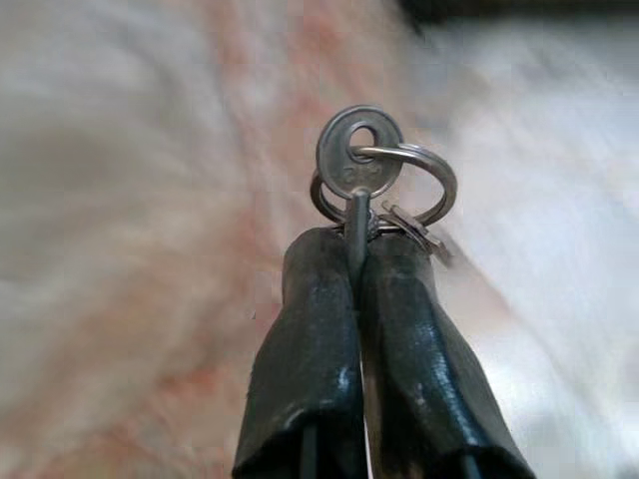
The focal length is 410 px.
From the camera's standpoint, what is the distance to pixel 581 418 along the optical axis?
27.45 inches

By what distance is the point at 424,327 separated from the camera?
2.46 inches

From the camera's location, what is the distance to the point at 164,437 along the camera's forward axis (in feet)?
0.97

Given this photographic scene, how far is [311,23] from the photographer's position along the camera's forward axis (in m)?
0.38

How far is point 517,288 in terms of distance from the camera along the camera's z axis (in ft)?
2.72

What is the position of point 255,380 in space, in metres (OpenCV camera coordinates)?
(-0.011, 0.022, 0.064)

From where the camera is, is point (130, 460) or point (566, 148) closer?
point (130, 460)

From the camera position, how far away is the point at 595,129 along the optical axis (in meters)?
0.92

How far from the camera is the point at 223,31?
0.934ft

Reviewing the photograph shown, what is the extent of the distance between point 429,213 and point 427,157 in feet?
0.05

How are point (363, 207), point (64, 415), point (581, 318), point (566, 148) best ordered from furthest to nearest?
point (566, 148)
point (581, 318)
point (64, 415)
point (363, 207)

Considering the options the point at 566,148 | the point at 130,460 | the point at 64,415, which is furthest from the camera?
the point at 566,148

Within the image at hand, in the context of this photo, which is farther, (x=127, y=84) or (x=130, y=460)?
(x=130, y=460)

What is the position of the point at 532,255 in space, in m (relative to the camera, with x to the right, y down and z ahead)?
(0.441, 0.035, 0.850)

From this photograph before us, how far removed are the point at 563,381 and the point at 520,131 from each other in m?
0.58

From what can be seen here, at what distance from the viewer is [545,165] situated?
0.93 meters

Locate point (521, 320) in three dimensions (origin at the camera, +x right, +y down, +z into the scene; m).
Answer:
(0.392, 0.162, 0.799)

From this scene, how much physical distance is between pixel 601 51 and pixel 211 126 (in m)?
1.12

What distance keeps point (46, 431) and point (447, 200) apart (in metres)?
0.24

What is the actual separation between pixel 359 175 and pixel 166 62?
0.21 m

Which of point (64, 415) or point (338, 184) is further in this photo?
point (64, 415)

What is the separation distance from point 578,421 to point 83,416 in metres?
0.77

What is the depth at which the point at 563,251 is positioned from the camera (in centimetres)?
83.8
